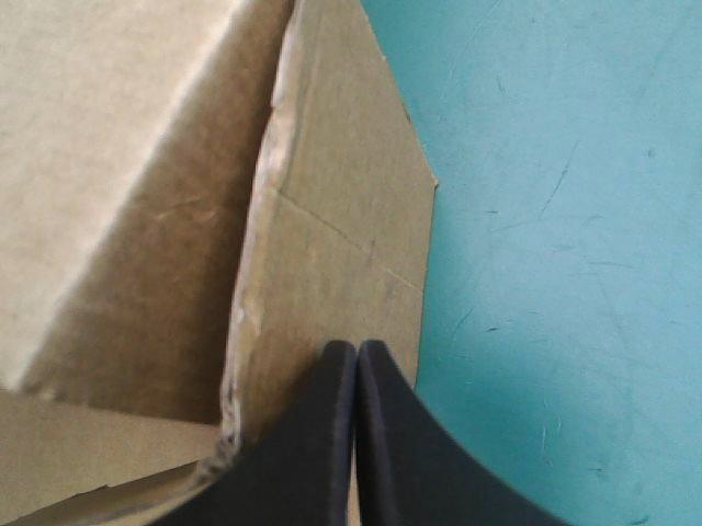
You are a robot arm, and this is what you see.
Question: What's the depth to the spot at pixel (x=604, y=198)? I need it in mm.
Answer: 246mm

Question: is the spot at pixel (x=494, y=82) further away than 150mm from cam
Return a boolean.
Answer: True

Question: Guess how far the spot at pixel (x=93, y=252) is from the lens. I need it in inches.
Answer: 3.3in

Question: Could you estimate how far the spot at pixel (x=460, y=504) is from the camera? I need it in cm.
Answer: 6.3cm

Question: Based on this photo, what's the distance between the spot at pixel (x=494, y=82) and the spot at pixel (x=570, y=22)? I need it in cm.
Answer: 4.6cm

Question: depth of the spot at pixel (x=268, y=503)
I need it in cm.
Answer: 6.2cm

